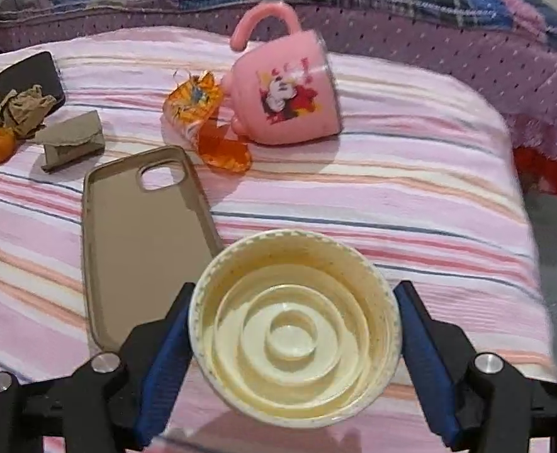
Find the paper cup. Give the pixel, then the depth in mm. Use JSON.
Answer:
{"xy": [296, 327], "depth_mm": 108}

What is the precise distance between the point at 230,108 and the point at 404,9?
61.3 centimetres

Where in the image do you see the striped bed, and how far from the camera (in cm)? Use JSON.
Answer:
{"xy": [420, 176], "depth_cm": 23.8}

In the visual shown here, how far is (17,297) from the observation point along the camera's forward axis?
0.592 ft

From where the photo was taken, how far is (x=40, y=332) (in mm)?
167

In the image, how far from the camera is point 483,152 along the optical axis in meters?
0.266

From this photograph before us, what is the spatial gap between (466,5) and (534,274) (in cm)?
71.1

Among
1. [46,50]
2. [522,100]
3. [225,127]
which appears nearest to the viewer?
[225,127]

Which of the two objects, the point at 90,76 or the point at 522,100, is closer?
the point at 90,76

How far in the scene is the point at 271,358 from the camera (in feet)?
0.338

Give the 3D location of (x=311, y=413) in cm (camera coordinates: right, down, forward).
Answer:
(0.8, 5.0, 9.4)

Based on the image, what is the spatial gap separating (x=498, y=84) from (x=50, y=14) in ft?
3.952

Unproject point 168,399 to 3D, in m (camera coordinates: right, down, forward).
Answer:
(-0.026, 0.041, 0.082)

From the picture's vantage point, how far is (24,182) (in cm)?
25.3

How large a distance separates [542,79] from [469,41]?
18.3cm

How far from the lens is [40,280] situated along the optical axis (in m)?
0.190

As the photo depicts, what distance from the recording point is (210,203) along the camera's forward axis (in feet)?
0.763

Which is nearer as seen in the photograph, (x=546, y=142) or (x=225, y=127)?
(x=225, y=127)

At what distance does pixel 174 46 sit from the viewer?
1.254 feet
